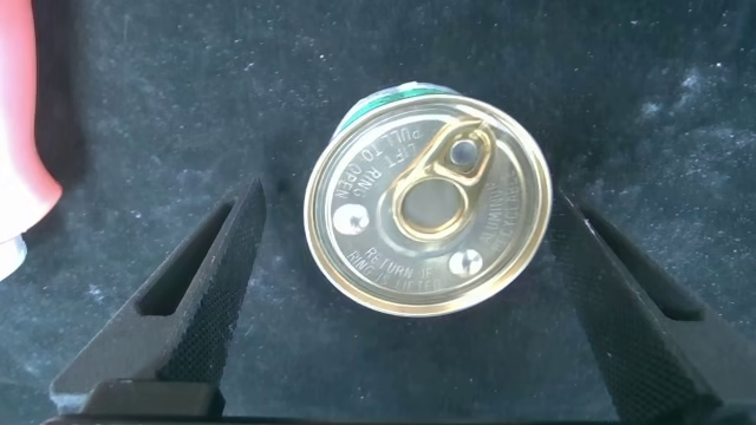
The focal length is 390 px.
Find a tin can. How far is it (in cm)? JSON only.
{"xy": [429, 195], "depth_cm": 9.8}
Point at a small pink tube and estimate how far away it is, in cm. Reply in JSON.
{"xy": [30, 189], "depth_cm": 11.6}
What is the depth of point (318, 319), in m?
0.16
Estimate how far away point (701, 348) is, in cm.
7.1
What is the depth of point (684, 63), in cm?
11.6
